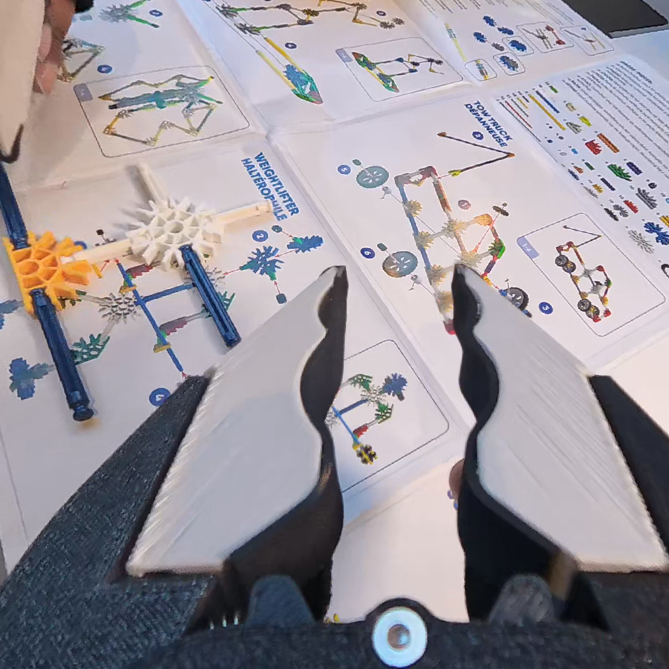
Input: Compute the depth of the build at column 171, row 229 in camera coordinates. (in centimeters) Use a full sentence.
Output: Looking through the camera, the build at column 171, row 229 is about 22.0 cm away.
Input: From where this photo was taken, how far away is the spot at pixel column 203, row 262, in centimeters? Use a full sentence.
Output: The estimated depth of the spot at pixel column 203, row 262 from the camera is 21.6 cm.
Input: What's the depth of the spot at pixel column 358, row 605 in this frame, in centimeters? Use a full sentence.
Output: In this image, the depth of the spot at pixel column 358, row 605 is roughly 15.4 cm.
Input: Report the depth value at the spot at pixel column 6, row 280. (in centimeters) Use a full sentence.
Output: The range from the camera to the spot at pixel column 6, row 280 is 20.6 cm.
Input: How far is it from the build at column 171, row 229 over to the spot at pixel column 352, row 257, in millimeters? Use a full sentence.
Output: Taking depth into account, the build at column 171, row 229 and the spot at pixel column 352, row 257 are 78 mm apart.
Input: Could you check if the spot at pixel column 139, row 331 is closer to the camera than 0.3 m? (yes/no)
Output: Yes
